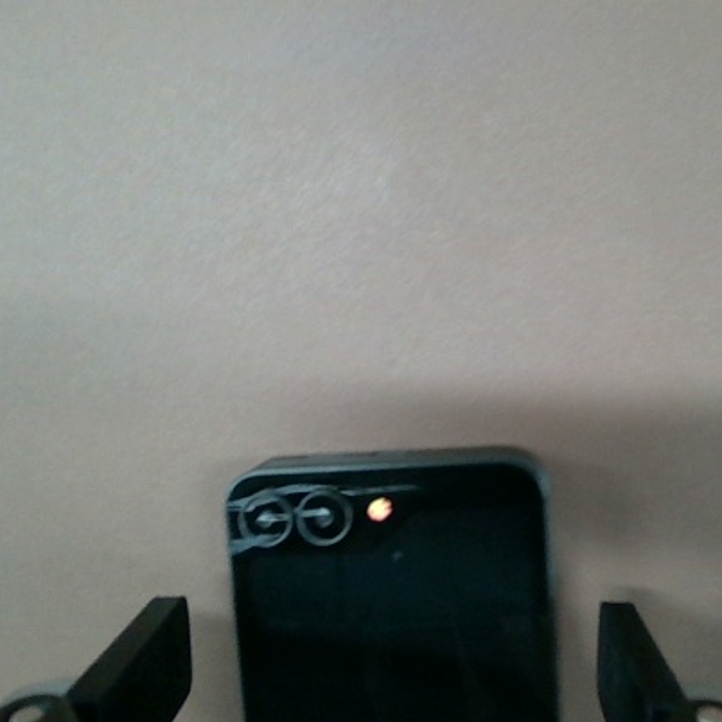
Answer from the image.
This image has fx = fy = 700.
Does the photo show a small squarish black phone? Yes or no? yes
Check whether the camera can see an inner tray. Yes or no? no
